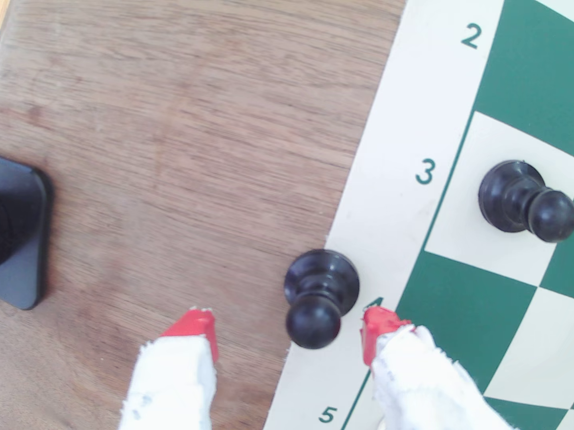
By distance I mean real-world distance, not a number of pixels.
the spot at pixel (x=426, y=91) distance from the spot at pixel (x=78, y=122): 92 mm.
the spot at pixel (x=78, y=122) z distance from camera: 122 mm.
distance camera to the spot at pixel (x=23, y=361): 143 mm.
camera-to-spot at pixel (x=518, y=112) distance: 110 mm.
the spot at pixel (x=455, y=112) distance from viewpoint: 112 mm.
